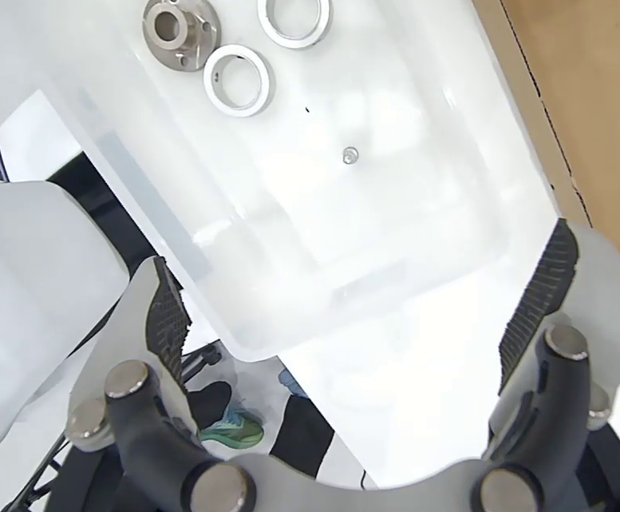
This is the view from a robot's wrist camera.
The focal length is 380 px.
<question>How much distance separates the camera from the tiny silver screw at 349,154? Report lengths in cm. Round it. Spell it out.</question>
<answer>Twenty-nine centimetres.</answer>
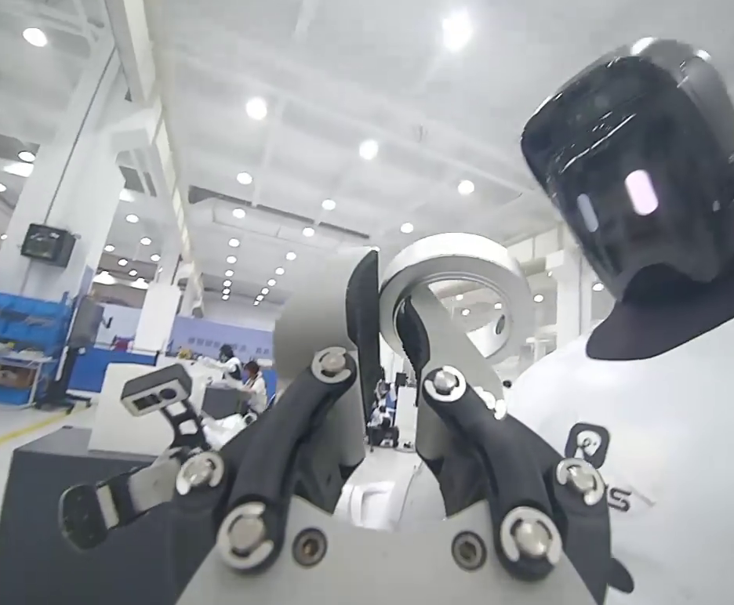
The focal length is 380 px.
<question>How much distance separates the camera from point 15,407? Report lengths in cm. Round it. Spell it out.</question>
<answer>Five hundred twenty-five centimetres.</answer>
